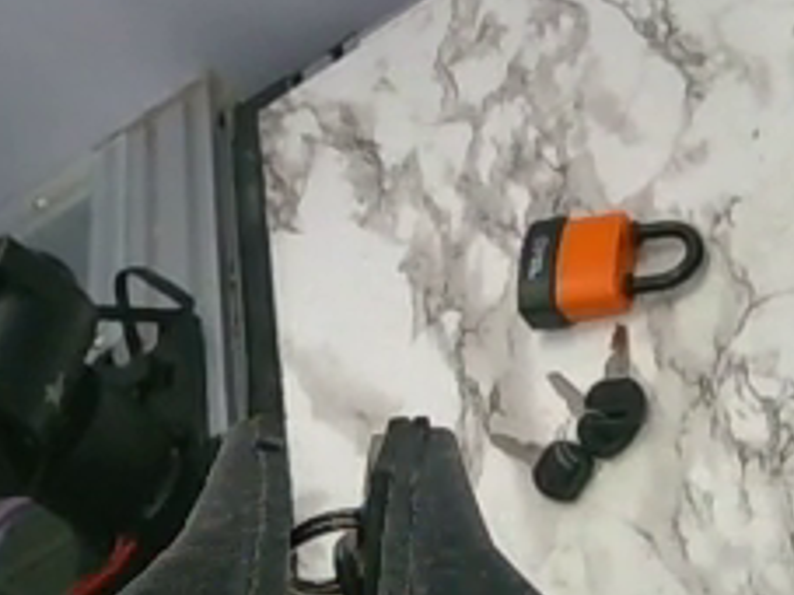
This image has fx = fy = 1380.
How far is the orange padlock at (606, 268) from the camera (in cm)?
54.1
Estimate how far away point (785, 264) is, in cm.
50.7
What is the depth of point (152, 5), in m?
0.795
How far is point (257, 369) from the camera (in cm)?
65.2
